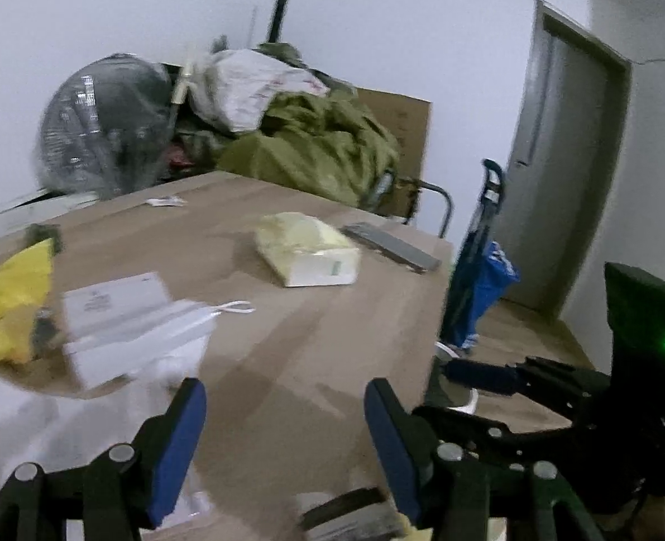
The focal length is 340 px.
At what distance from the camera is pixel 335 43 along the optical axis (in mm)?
1736

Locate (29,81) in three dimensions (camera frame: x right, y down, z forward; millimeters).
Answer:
(-625, -438, 434)

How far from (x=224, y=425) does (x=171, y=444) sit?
0.490 ft

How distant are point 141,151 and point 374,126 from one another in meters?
0.92

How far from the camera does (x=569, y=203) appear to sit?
2183 mm

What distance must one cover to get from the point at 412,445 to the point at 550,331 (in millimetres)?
2803

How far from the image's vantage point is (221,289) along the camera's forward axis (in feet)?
1.17

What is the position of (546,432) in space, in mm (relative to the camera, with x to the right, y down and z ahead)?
(111, 76, 133)

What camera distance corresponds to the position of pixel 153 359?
217mm

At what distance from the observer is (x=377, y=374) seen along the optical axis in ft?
0.97

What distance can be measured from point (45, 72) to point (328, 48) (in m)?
1.68

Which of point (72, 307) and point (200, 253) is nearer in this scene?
point (72, 307)

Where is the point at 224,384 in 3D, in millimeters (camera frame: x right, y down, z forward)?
(-81, 87, 241)

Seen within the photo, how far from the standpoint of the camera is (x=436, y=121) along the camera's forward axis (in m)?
1.85

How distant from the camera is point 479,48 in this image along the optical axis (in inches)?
64.52

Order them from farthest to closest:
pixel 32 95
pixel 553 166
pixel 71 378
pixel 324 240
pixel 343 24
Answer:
pixel 553 166 → pixel 343 24 → pixel 32 95 → pixel 324 240 → pixel 71 378

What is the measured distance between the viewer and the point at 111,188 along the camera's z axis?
2.201 feet

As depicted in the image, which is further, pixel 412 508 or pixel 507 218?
pixel 507 218

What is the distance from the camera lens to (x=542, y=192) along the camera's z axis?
7.157ft

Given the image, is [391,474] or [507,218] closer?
[391,474]

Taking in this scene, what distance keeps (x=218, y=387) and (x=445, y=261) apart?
1.529 feet

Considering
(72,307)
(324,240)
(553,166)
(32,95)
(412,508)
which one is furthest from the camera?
(553,166)

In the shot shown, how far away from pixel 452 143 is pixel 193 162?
1565 mm
